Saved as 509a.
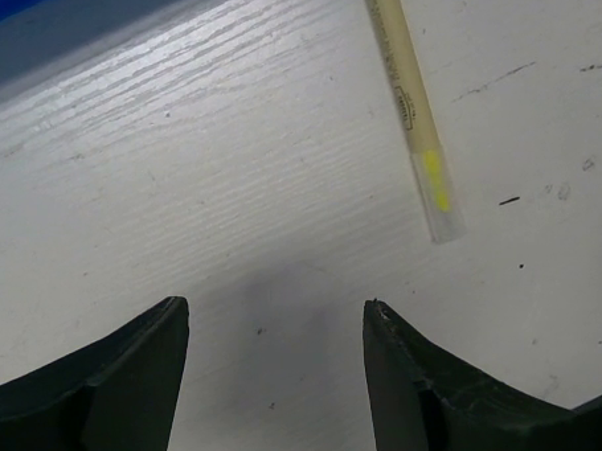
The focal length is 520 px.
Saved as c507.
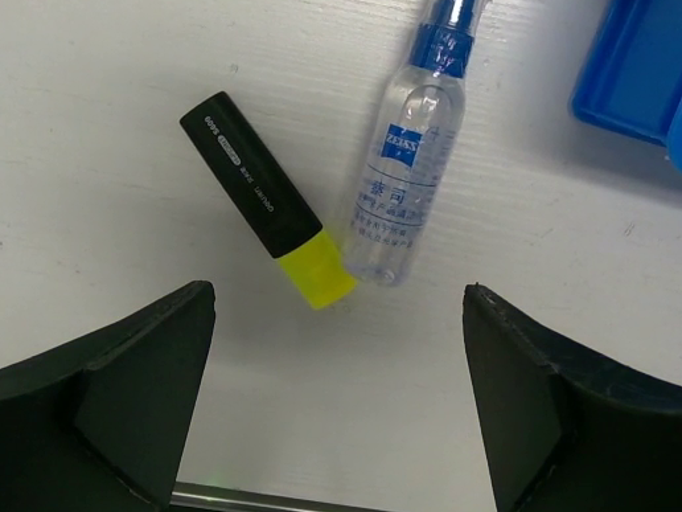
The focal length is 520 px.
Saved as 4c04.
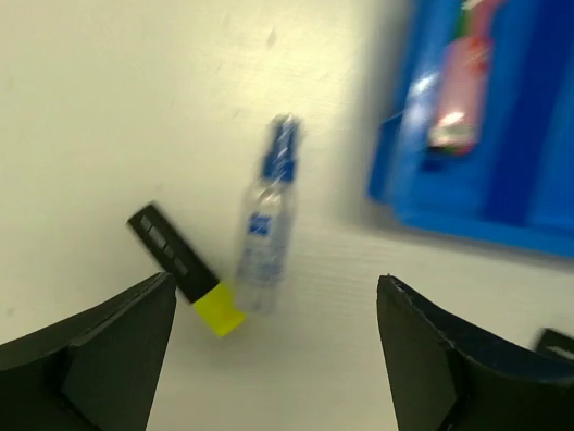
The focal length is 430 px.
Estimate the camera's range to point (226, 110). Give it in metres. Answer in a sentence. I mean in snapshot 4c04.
The camera is 0.291m from point (226, 110).
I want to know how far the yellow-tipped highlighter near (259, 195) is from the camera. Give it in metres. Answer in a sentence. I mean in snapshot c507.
It's 0.225m away.
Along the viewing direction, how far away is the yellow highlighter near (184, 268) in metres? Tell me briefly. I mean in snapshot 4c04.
Looks like 0.292m.
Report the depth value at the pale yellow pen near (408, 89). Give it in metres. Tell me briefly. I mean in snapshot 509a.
Maybe 0.204m.
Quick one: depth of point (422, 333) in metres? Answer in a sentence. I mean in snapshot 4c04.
It's 0.096m away.
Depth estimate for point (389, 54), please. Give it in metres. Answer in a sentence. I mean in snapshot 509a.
The camera is 0.203m from point (389, 54).
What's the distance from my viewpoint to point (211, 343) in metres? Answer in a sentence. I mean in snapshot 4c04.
It's about 0.316m away.
